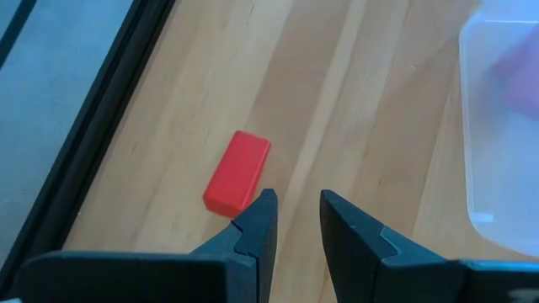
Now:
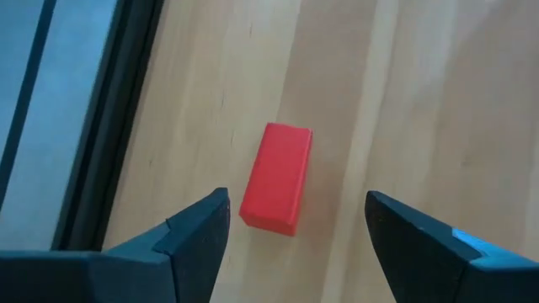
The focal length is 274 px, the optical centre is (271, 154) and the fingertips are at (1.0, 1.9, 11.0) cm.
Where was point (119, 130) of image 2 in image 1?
[111, 117]
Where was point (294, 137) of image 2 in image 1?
[256, 144]
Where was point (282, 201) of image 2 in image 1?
[238, 192]
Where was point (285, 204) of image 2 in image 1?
[239, 194]
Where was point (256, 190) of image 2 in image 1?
[219, 181]
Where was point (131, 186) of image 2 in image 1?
[113, 166]
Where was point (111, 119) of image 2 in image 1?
[106, 107]
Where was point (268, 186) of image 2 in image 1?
[228, 179]
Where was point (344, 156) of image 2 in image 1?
[293, 163]
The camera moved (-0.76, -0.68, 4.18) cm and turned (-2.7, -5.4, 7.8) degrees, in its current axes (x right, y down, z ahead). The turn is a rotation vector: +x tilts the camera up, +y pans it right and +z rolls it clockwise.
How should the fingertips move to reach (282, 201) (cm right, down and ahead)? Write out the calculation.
Same point in image 1: (238, 192)
Lens distortion: small
With the camera's turn undone = (238, 192) rotated by (2.7, 5.4, -7.8) degrees = (269, 181)
Disparity in y = 181 - 201 = -20 px
Pixels from centre = 181 - 154 = 27 px
Depth = (focal length × move down - pixels from centre × move ahead) / disparity = (274 × (-0.68) - 27 × 4.18) / (-20) = (-186.32 - 112.86) / (-20) = -299.18 / (-20) = 15.0 cm
Right of the camera = (x - centre x) × depth / focal length = (282 - 271) × 15.0 / 274 = 0.6 cm
Down from the camera = (y - centre y) × depth / focal length = (201 - 154) × 15.0 / 274 = 2.6 cm
From the fingertips = (right, down, depth) - fingertips = (0.6, 2.6, 15.0) - (1.0, 1.9, 11.0) = (-0.4, 0.7, 4.0) cm
Is that point where the fingertips would close? no
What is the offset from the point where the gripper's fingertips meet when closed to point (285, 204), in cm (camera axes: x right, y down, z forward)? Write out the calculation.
Same point in image 1: (239, 194)
Lens distortion: small
With the camera's turn undone = (239, 194) rotated by (2.7, 5.4, -7.8) degrees = (270, 183)
Disparity in y = 183 - 204 = -21 px
Pixels from centre = 183 - 154 = 29 px
Depth = (focal length × move down - pixels from centre × move ahead) / disparity = (274 × (-0.68) - 29 × 4.18) / (-21) = (-186.32 - 121.22) / (-21) = -307.54 / (-21) = 14.6 cm
Right of the camera = (x - centre x) × depth / focal length = (285 - 271) × 14.6 / 274 = 0.7 cm
Down from the camera = (y - centre y) × depth / focal length = (204 - 154) × 14.6 / 274 = 2.7 cm
From the fingertips = (right, down, depth) - fingertips = (0.7, 2.7, 14.6) - (1.0, 1.9, 11.0) = (-0.3, 0.8, 3.6) cm
Is that point where the fingertips would close? no
